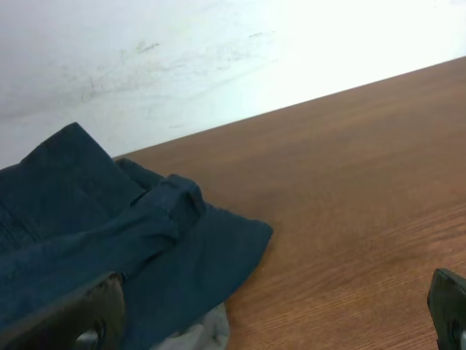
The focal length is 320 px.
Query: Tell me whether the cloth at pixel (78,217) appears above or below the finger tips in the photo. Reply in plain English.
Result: In the photo, the cloth at pixel (78,217) is above the finger tips.
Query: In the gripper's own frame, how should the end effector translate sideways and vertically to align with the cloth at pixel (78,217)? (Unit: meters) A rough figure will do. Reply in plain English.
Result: Move the gripper 0.18 meters to the left and 0.08 meters down.
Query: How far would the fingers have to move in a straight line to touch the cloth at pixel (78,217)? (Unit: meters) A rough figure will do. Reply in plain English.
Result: I estimate 0.25 meters.
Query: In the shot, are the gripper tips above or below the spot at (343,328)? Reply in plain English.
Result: In the shot, the gripper tips are above the spot at (343,328).
